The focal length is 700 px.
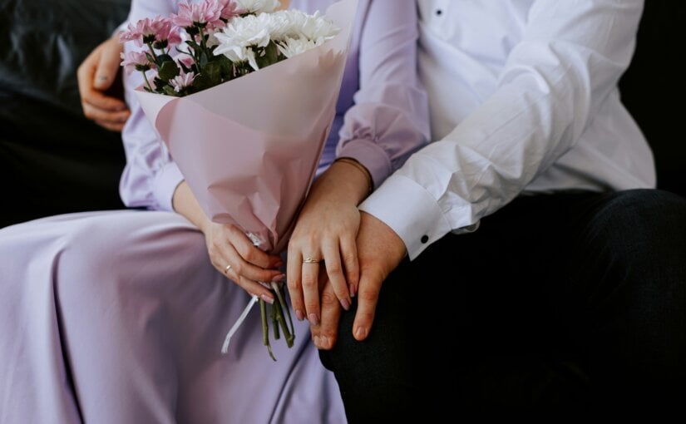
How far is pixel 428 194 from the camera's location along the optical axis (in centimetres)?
92

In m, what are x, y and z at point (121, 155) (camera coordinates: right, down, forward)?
(-0.49, -0.12, 1.54)

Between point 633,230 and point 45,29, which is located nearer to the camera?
point 633,230

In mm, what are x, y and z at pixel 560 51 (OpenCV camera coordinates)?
(327, -242, 1044)

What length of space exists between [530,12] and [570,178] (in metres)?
0.29

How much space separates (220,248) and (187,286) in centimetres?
9

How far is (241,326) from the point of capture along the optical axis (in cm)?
103

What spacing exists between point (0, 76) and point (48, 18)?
0.56ft

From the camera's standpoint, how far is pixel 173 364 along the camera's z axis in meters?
0.94

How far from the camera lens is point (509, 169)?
96cm

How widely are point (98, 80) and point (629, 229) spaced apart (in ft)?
3.38

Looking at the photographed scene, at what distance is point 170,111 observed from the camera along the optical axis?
73 cm

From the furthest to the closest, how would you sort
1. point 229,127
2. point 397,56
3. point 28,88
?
point 28,88, point 397,56, point 229,127

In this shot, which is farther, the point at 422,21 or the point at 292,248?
the point at 422,21

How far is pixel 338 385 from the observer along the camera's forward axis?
901mm

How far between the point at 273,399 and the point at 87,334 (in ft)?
0.89

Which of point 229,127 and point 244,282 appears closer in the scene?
point 229,127

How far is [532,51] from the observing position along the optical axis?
1.06m

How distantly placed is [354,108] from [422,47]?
251 mm

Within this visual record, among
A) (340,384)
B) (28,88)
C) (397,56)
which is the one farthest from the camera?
(28,88)

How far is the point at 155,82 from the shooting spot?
770 millimetres

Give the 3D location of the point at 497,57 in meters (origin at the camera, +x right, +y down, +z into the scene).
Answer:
(0.26, -0.26, 1.19)

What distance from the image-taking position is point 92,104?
142 centimetres
